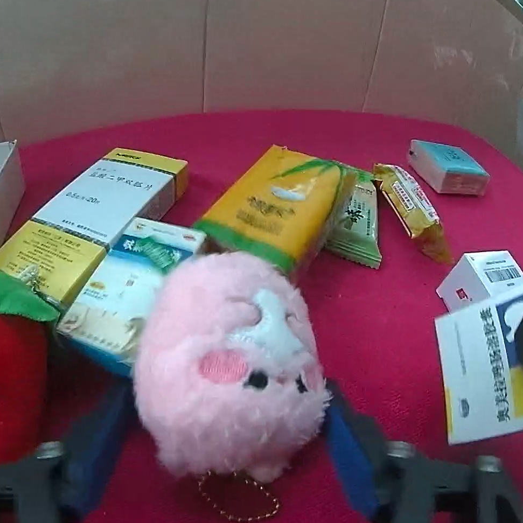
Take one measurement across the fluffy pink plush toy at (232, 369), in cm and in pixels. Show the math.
Actual span ≈ 5.5 cm
Endpoints: (136, 394), (316, 348)
Apparent span = √((316 - 136)² + (394 - 348)²) = 186 px
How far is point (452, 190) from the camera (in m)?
0.23
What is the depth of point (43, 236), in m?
0.14
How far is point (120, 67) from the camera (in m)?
0.23
